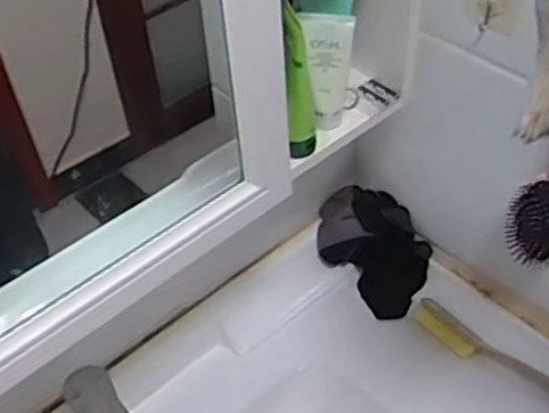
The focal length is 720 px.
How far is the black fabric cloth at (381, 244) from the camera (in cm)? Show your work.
Edges: (329, 196), (420, 290)
True size: about 17.4 cm
Size in the image = sqrt((420 - 329)^2 + (290 - 196)^2) = 131 px
Distance from the camera = focal length * true size / size in the image = 720 * 17.4 / 131 = 95.6 cm
